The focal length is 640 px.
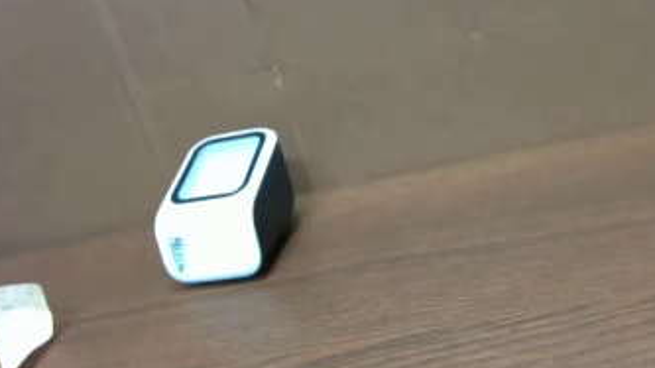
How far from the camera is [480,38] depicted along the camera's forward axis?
0.571m

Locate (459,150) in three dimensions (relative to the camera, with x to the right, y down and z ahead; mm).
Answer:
(131, -33, 620)

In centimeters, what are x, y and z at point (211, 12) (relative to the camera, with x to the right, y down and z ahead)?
(-10.4, -15.7, 61.3)

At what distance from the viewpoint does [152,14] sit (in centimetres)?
62.5

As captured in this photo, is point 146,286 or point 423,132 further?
point 423,132

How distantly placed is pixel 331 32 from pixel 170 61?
0.160 meters

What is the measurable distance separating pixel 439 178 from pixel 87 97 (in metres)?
0.359

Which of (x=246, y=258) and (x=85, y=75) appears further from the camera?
(x=85, y=75)

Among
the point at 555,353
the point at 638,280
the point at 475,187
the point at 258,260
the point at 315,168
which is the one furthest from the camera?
the point at 315,168

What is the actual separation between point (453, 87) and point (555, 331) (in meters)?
0.296

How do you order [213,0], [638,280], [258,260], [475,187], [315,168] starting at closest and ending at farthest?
1. [638,280]
2. [258,260]
3. [475,187]
4. [213,0]
5. [315,168]

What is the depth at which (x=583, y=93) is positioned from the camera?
0.571 meters

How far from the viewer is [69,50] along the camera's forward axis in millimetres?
657

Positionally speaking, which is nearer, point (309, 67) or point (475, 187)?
point (475, 187)

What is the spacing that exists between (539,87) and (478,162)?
0.090 metres

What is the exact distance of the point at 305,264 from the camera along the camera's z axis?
529 millimetres

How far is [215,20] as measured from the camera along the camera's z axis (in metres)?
0.615

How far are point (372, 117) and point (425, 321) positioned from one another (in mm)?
265

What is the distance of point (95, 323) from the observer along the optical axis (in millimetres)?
547

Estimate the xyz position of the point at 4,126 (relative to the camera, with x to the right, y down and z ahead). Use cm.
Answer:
(-32.6, -5.8, 70.8)

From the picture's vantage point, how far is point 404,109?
0.613m

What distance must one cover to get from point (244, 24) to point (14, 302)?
0.302 metres

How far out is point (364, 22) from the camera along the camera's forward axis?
587 mm
